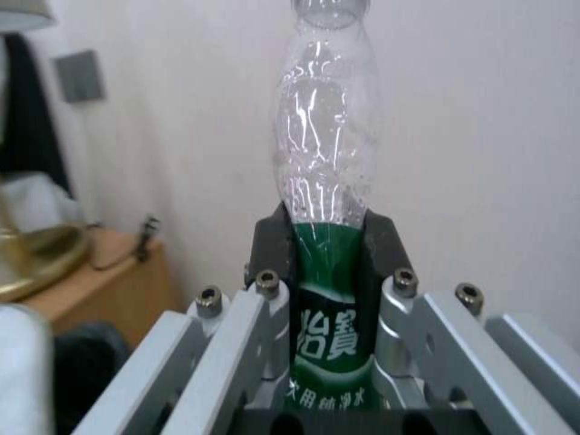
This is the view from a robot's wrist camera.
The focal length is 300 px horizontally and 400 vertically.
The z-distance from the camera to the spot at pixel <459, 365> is 0.06m.
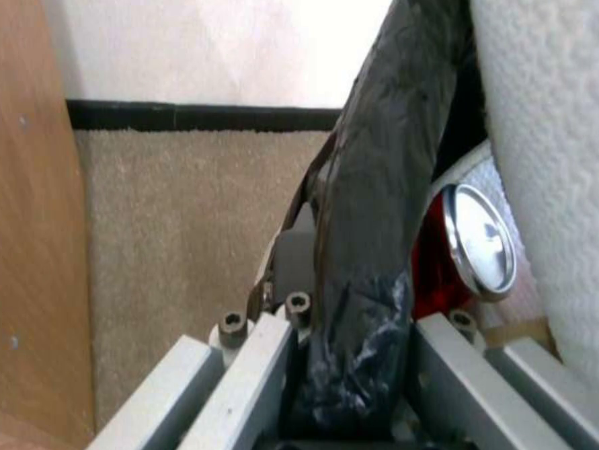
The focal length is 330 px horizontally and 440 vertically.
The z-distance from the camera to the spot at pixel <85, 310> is 0.45m.
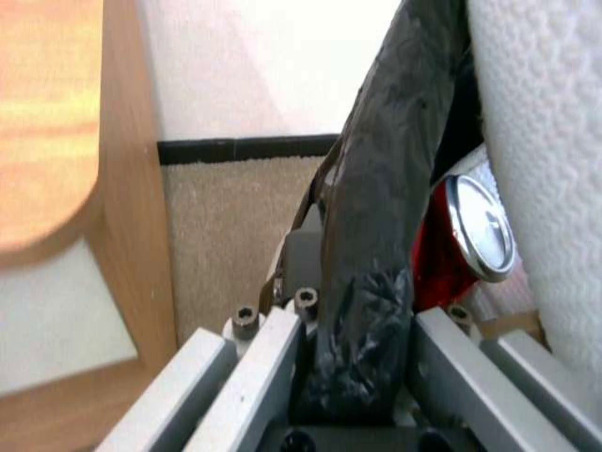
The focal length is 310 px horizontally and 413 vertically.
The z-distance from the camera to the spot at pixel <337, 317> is 0.08m.
